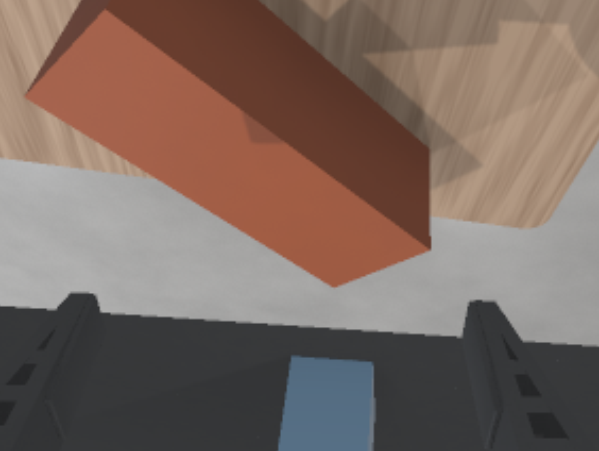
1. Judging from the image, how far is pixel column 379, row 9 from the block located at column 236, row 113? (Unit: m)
0.065 m
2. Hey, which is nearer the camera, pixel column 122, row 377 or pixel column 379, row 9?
Pixel column 379, row 9
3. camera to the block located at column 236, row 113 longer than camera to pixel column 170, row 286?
Nope
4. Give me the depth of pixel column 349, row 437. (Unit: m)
1.874 m
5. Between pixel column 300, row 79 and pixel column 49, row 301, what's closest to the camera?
Pixel column 300, row 79
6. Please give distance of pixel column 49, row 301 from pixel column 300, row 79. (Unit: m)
0.294 m
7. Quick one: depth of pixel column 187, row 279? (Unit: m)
0.384 m
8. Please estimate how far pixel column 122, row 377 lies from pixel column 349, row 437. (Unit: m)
0.958 m
